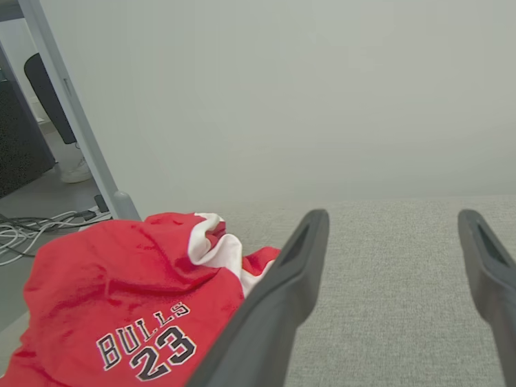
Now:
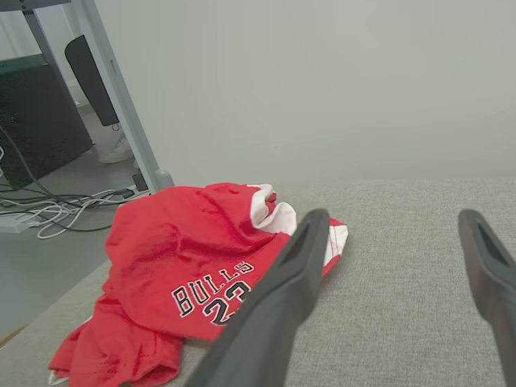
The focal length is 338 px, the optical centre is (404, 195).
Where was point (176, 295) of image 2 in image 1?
[101, 345]
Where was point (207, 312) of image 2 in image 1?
[135, 363]
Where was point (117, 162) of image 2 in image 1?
[80, 181]
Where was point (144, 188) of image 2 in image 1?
[105, 210]
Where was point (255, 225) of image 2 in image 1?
[195, 261]
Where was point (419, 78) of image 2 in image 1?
[386, 94]
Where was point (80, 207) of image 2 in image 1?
[38, 231]
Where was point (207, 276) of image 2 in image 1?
[140, 320]
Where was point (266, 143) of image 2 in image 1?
[231, 162]
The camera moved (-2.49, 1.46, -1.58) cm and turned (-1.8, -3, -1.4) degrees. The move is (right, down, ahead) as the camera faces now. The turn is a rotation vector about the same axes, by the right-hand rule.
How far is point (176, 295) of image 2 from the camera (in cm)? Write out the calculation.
Same point in image 1: (101, 345)
Lens distortion: too large to triangulate
Depth ~ 24.6 cm
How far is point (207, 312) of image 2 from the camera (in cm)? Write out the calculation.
Same point in image 1: (135, 363)
Lens distortion: too large to triangulate
Depth ~ 23.8 cm
